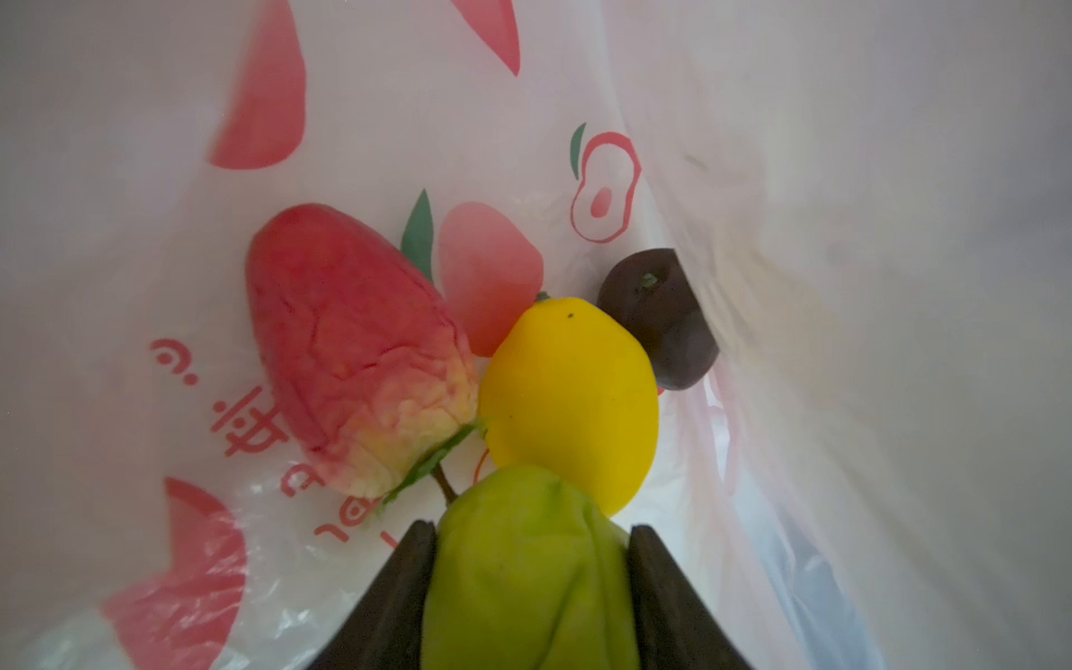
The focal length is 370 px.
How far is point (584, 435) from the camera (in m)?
0.133
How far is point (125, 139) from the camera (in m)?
0.089
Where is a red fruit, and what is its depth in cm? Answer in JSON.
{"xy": [489, 261], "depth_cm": 15.7}
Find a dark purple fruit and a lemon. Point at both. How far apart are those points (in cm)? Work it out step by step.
Dark purple fruit: at (645, 294), depth: about 15.3 cm
Lemon: at (567, 387), depth: about 13.4 cm
Gap across the image: about 4.7 cm
Depth gap = 15.3 - 13.4 = 1.9 cm
Total distance = sqrt(gap across the image^2 + depth gap^2) = sqrt(4.7^2 + 1.9^2) = 5.1 cm
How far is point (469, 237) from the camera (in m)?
0.151
